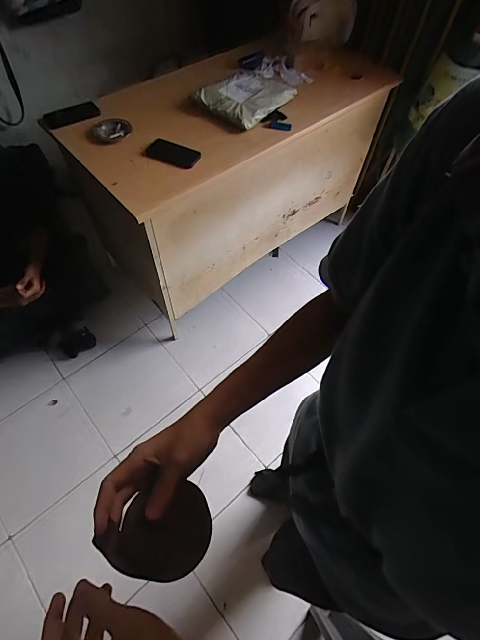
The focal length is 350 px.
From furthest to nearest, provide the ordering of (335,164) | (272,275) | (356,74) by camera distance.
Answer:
(272,275)
(335,164)
(356,74)

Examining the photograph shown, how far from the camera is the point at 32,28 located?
1285 mm

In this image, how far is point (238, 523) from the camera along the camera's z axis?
3.977 ft

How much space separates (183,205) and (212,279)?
44.7 centimetres

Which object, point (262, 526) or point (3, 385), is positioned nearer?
point (262, 526)

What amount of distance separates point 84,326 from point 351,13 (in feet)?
5.29

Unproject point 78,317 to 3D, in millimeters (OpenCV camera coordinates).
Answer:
(-658, -9, 1437)

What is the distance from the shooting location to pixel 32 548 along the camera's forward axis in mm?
1156

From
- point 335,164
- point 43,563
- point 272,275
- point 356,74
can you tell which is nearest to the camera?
point 43,563

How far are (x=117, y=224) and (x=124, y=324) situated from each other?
0.42 m

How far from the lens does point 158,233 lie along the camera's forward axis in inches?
41.03

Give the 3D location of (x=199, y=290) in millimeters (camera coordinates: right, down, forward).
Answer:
(-162, -119, 1411)

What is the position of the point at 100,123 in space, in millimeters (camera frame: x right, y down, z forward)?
(-420, -590, 1063)

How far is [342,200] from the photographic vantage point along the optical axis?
173.8 cm

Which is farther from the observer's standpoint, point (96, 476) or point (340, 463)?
point (96, 476)

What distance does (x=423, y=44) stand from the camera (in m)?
1.37

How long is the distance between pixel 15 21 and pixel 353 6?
1.22 meters

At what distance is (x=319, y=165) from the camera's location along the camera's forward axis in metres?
1.42

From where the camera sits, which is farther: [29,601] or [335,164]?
[335,164]

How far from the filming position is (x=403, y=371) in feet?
0.82

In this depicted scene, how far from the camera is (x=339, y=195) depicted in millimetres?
1680

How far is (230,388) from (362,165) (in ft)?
5.16

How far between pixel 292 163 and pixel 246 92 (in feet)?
0.90
